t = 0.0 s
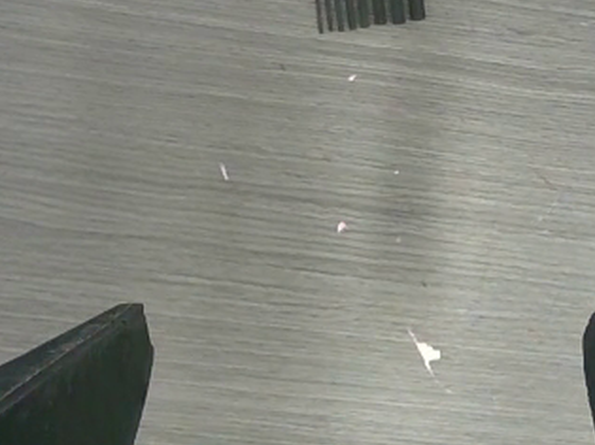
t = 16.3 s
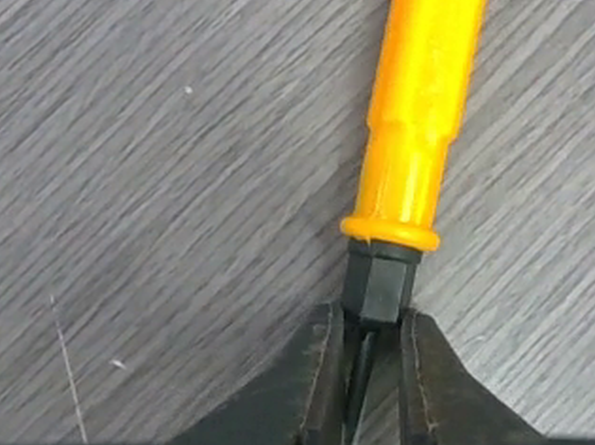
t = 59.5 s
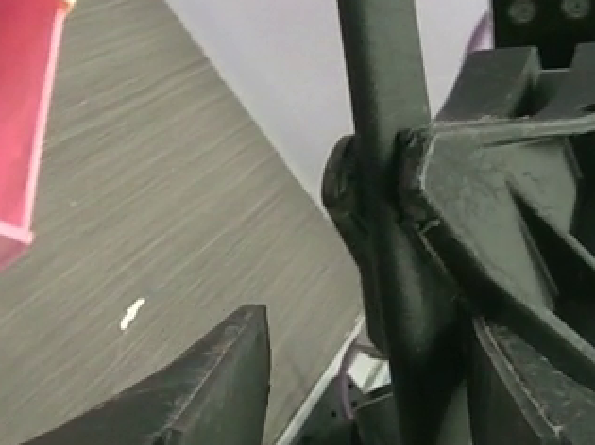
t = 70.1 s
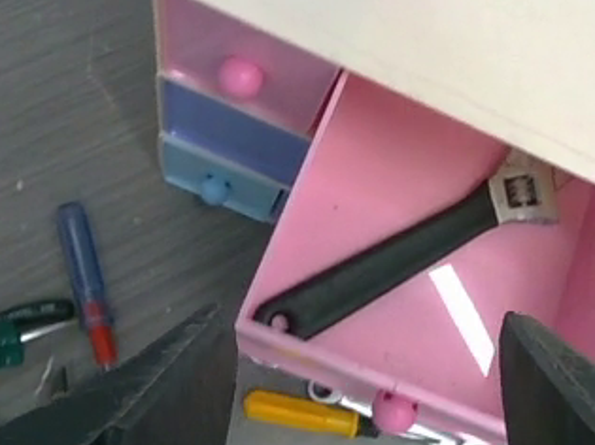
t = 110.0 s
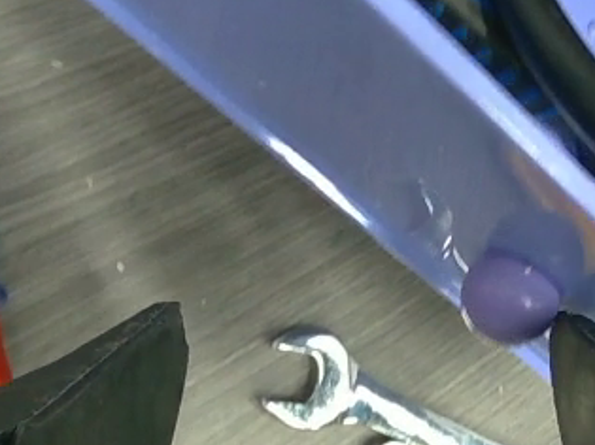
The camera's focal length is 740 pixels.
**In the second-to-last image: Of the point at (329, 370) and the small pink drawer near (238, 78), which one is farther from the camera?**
The small pink drawer near (238, 78).

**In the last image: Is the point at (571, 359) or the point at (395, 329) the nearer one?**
The point at (571, 359).

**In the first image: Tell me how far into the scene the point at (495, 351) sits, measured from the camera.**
About 329 millimetres.

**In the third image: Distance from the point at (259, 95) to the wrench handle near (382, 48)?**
About 696 millimetres.

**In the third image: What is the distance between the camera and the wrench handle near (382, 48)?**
About 116 millimetres.

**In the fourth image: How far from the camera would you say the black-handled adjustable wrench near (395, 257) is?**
About 340 millimetres.

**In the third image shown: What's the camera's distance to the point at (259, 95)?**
About 802 millimetres.

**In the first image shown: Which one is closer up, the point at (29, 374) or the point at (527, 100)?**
The point at (29, 374).

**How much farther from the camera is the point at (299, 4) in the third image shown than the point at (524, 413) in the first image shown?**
427 millimetres.

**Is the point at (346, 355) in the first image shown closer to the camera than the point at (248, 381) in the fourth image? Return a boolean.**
True

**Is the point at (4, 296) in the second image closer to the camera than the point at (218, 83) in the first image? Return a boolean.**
True

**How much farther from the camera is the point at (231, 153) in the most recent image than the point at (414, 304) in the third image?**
116 millimetres.

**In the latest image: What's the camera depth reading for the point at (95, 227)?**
About 230 millimetres.

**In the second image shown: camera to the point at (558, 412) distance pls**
About 151 millimetres.

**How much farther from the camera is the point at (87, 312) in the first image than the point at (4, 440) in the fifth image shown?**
257 millimetres.

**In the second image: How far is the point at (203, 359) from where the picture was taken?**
About 152 millimetres.

